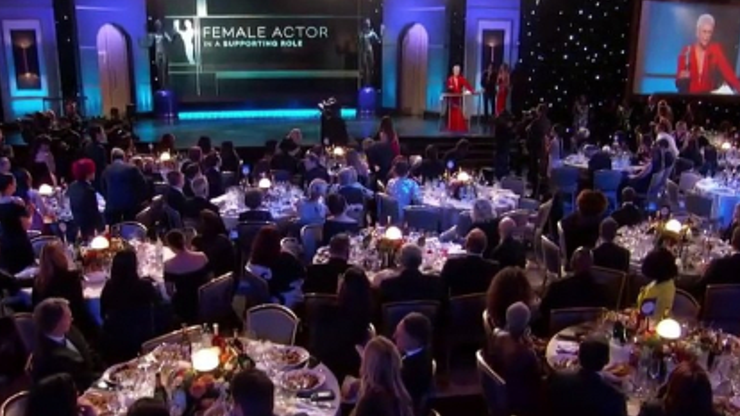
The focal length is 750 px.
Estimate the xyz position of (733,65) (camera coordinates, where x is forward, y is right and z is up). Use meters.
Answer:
(18.21, 8.87, 3.49)

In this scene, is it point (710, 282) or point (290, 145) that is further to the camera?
point (290, 145)

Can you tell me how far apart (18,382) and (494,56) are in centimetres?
1590

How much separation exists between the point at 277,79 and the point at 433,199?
13.2 metres

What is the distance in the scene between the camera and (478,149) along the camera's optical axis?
16.0 m

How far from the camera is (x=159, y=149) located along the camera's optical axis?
13909 mm

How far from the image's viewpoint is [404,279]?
5831 millimetres

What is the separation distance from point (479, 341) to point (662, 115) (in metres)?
9.05

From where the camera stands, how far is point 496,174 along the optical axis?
1334cm

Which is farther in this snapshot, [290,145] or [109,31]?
[109,31]

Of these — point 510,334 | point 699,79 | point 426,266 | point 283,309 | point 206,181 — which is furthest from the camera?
point 699,79

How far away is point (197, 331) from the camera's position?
494cm

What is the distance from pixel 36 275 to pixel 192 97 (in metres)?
15.9

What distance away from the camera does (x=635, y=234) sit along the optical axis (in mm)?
7447

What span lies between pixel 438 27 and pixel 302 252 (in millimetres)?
13079

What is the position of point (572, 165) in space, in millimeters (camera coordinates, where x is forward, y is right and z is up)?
(12284, 3339, 707)

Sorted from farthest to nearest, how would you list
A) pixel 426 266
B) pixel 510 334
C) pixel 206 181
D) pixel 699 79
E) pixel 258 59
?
pixel 258 59 > pixel 699 79 > pixel 206 181 > pixel 426 266 > pixel 510 334

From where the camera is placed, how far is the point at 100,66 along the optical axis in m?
19.5

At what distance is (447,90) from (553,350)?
1348 cm

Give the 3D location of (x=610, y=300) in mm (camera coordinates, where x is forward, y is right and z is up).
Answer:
(5983, 1928, -745)

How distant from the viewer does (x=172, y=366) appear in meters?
4.49

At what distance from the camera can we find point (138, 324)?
5259 millimetres

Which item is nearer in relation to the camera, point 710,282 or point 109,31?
point 710,282
